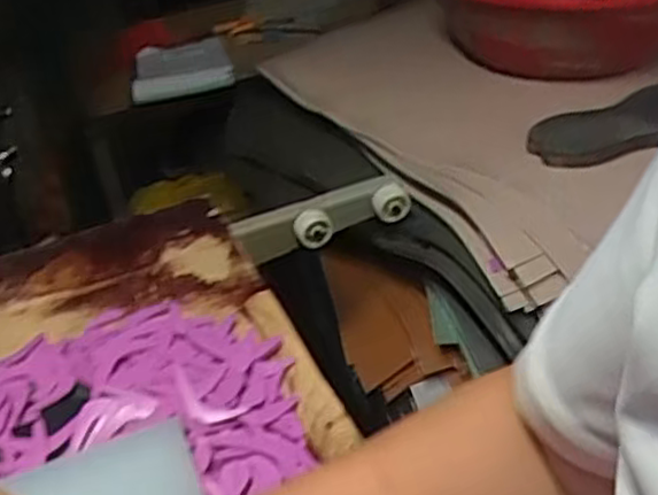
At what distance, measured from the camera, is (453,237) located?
0.926m

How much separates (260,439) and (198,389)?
67 mm

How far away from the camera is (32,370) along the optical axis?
693 millimetres

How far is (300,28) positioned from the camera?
1943mm

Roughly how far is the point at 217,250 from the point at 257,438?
279mm

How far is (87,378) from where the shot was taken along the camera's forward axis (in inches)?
26.66

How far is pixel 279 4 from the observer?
75.03 inches

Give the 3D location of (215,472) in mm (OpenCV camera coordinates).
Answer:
(-83, 164, 575)

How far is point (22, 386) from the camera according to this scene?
0.674 metres

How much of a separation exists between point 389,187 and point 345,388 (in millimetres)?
261

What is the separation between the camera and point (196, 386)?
634 mm

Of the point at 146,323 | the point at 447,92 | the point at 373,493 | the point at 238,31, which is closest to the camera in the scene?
the point at 373,493

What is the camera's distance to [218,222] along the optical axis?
35.29 inches

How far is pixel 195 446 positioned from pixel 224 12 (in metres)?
1.526

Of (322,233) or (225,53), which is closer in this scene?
(322,233)

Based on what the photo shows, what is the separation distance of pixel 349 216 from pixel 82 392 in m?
0.401

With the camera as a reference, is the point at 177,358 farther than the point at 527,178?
No

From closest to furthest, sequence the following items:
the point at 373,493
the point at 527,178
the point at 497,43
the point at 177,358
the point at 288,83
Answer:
the point at 373,493 → the point at 177,358 → the point at 527,178 → the point at 497,43 → the point at 288,83

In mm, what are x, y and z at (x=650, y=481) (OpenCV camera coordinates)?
(101, 73, 251)

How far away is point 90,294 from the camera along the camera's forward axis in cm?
80.0

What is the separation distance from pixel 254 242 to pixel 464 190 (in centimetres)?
25.8

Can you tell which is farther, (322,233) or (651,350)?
(322,233)

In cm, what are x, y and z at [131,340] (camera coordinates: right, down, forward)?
(-17.8, 8.4, 70.9)
